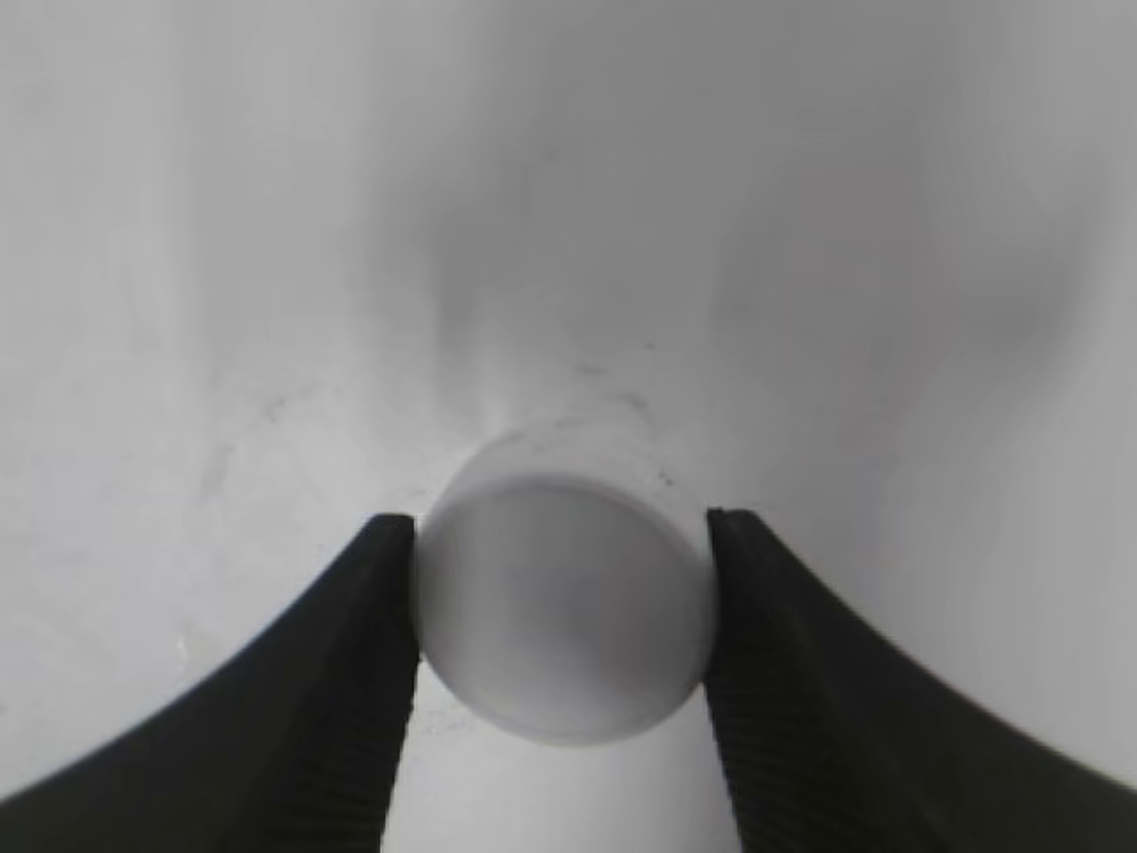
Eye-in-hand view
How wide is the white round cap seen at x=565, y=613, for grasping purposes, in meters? 0.037 meters
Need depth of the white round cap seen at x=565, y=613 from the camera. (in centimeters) 10.4 centimeters
